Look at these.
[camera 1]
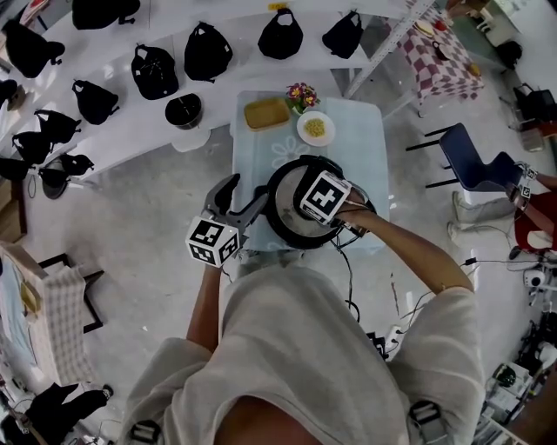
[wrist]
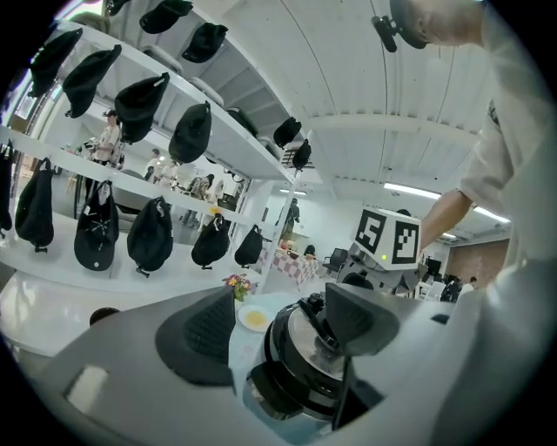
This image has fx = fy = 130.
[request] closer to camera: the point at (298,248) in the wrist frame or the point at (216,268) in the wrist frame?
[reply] The point at (216,268) in the wrist frame
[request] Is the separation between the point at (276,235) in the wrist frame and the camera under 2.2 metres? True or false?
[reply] True
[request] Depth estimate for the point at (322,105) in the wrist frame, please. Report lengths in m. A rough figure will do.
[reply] 1.5 metres
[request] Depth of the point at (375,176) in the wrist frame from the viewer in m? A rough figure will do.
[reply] 2.7 metres
